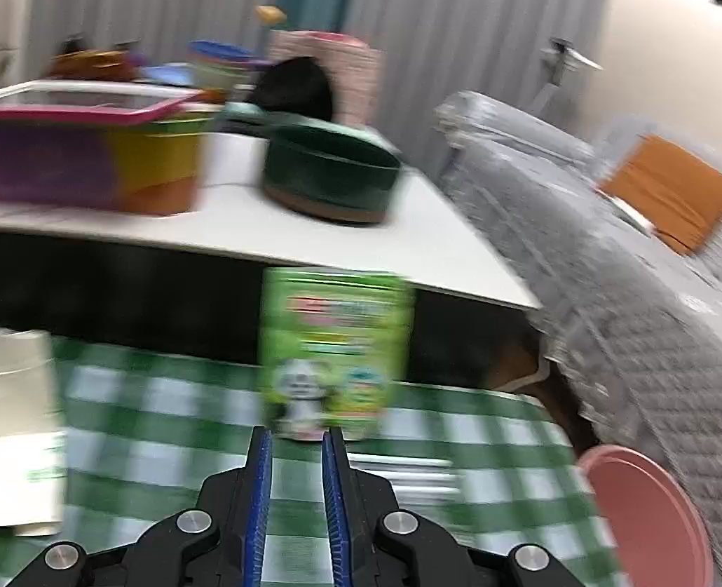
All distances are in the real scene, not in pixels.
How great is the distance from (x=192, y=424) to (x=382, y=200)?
0.808 ft

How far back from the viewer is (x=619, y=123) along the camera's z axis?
5.361ft

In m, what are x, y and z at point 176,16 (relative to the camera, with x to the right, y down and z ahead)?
(-0.787, -1.312, 1.565)

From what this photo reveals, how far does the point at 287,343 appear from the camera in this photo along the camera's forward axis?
28.9cm

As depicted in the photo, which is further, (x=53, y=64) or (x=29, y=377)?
(x=53, y=64)

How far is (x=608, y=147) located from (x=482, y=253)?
1.730 meters

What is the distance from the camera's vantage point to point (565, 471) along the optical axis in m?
0.337

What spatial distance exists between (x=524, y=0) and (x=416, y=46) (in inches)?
27.97

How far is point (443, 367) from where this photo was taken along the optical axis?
14.79 inches

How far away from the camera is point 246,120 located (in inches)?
24.59

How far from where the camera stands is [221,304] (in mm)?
301

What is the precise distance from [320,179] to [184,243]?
0.131m

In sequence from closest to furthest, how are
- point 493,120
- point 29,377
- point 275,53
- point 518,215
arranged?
point 29,377 → point 275,53 → point 518,215 → point 493,120

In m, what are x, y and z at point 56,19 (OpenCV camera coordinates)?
(-1.378, -1.387, 1.379)

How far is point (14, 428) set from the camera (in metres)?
0.200

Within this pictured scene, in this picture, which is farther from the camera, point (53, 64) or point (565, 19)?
point (565, 19)

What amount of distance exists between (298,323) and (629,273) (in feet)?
2.645

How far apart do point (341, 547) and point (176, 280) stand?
0.255 metres

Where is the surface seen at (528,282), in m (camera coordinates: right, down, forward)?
(0.466, -0.038, 1.139)

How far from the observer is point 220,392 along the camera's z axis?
0.982 feet

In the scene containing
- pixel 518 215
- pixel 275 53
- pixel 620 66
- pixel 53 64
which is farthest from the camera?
pixel 620 66

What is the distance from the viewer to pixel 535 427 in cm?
37.7

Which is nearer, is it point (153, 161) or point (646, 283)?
point (153, 161)
